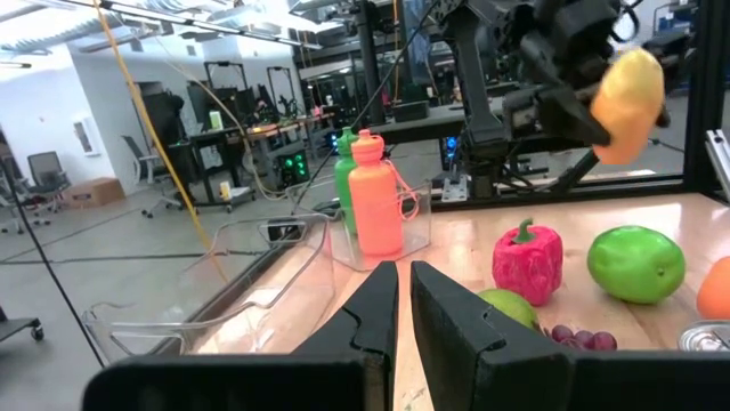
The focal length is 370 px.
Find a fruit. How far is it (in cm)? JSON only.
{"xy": [630, 93], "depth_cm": 32.3}
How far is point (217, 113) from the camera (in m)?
4.02
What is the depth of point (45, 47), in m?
5.08
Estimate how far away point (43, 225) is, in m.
4.78
